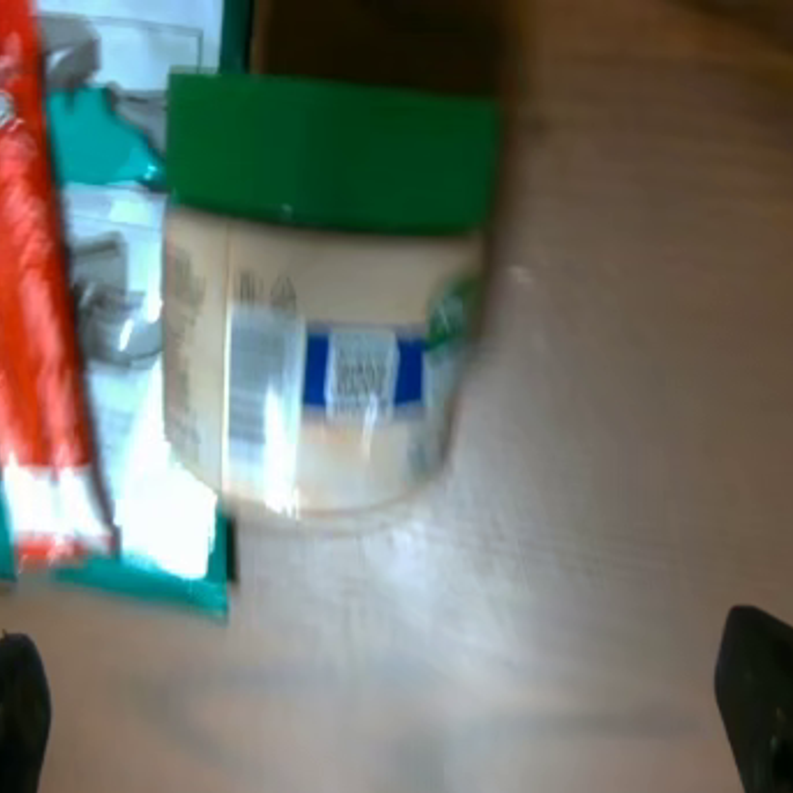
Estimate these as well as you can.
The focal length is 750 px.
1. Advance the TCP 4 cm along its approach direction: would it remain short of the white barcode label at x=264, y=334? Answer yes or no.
Yes
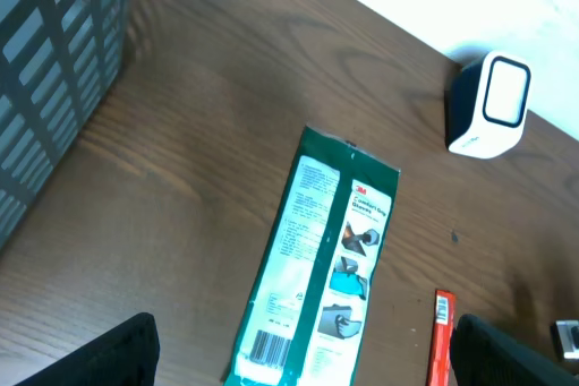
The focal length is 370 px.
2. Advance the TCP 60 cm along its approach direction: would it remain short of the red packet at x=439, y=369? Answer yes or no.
No
